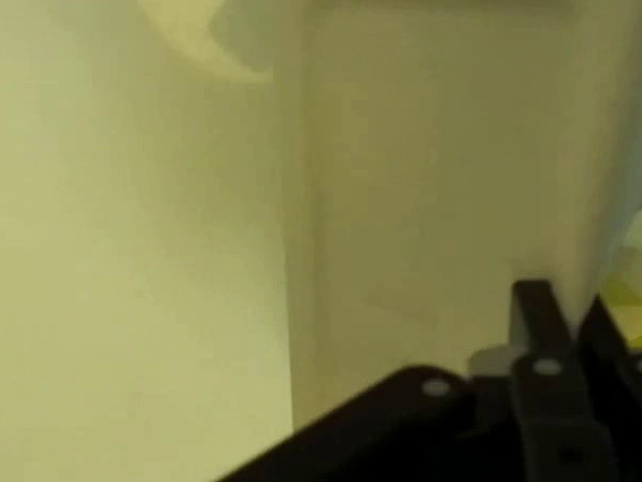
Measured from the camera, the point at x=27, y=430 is 16.3 inches away.
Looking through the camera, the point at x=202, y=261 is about 15.3 inches away.
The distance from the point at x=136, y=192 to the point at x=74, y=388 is 4.3 inches.
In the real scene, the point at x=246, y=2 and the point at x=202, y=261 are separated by 4.8 inches, point to point.
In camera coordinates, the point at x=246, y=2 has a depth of 13.6 inches.
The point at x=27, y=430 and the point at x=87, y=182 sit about 5.4 inches from each other.
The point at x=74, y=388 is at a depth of 16.1 inches.
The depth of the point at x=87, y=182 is 14.6 inches.
